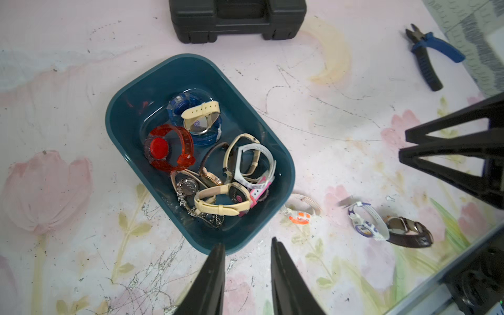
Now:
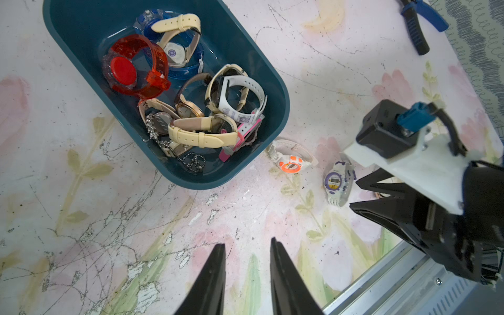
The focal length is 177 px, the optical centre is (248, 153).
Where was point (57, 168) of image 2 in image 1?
[111, 228]
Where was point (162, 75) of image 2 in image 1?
[189, 156]
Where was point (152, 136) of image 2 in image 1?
[181, 203]
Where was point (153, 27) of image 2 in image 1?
[182, 115]
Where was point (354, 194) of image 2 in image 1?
[364, 241]
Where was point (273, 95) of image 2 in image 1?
[281, 158]
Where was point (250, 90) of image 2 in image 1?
[261, 153]
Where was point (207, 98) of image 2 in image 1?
[224, 168]
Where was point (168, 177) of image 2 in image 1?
[195, 247]
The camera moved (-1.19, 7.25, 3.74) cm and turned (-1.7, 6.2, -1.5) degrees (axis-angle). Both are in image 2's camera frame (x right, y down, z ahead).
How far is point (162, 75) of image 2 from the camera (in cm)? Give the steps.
Same point in image 1: (189, 156)
Lens distortion: small, but non-square pixels can throw off triangulation
Estimated depth ≈ 19.1 cm
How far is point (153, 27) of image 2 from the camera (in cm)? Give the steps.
Same point in image 1: (182, 115)
Lens distortion: small, but non-square pixels can throw off triangulation
Estimated depth ≈ 20.0 cm
